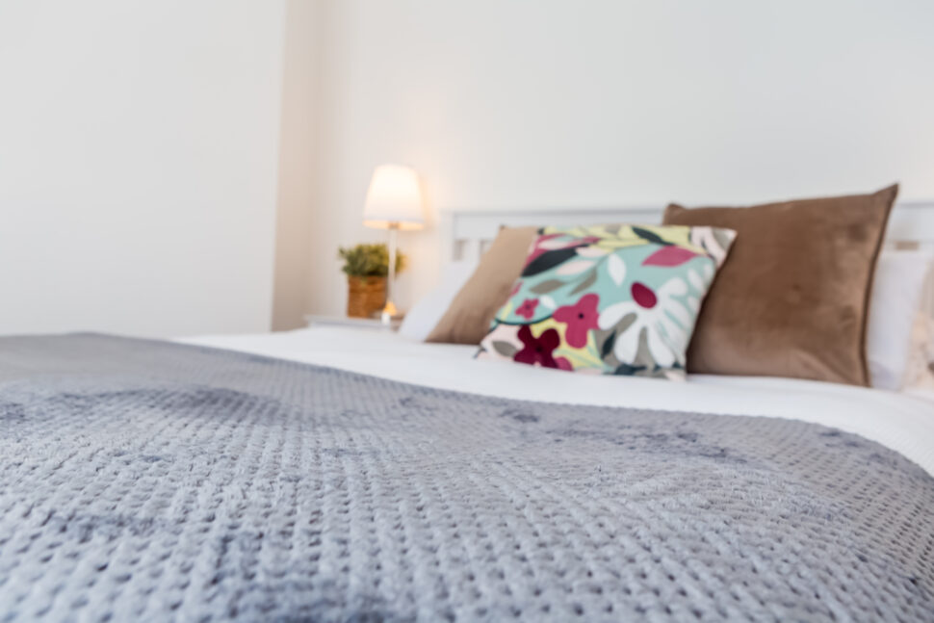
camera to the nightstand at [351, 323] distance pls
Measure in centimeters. Estimated at 280.6 cm.
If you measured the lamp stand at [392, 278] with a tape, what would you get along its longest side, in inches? Approximately 12.3 in.
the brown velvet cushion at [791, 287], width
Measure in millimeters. I'd estimate 501 mm.
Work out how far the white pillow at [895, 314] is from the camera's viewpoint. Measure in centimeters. That's 181.8 cm.
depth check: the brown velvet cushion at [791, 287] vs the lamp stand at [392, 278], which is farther The lamp stand is further.
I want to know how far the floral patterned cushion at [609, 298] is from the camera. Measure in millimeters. About 1734 mm.
